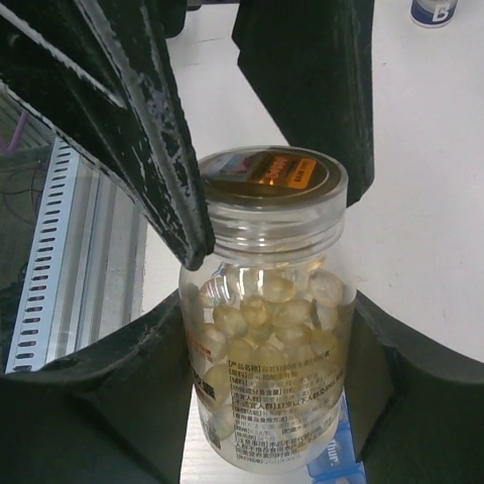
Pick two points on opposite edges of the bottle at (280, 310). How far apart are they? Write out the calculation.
Real size ≈ 4.7 cm
Endpoints: (183, 310), (352, 310)
Size in pixels = 352 - 183 = 169 px
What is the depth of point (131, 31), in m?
0.07
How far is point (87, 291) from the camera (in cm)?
38.3
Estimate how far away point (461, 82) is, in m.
0.43
